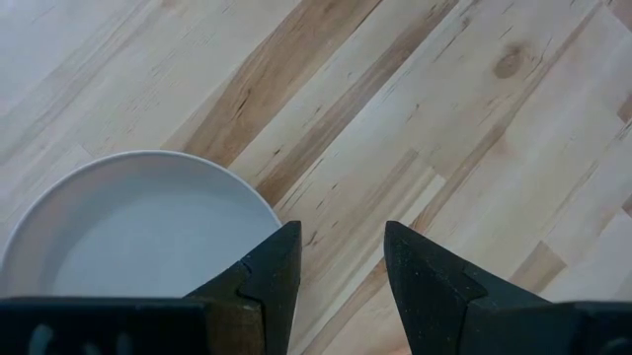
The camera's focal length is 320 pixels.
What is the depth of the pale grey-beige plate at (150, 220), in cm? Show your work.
True size ≈ 17.4 cm
Edge pixels: (19, 223), (279, 223)
Size in the image = 279 - 19 = 260 px
Depth = focal length × true size / size in the image = 320 × 17.4 / 260 = 21.4 cm
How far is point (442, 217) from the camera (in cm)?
25.2
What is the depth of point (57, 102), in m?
0.22
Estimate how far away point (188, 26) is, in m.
0.23
